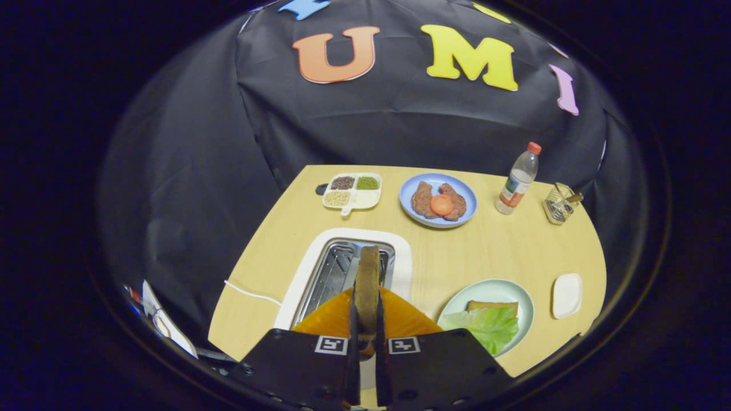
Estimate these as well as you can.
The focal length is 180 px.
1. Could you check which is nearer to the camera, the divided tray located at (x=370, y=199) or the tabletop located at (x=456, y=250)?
The tabletop.
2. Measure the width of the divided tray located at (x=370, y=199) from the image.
Roughly 15.6 centimetres.
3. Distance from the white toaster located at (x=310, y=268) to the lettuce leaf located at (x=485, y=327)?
Roughly 29.6 centimetres.
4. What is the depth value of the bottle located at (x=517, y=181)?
Roughly 33.7 centimetres.
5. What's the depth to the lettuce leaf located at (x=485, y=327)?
Roughly 19.2 centimetres.
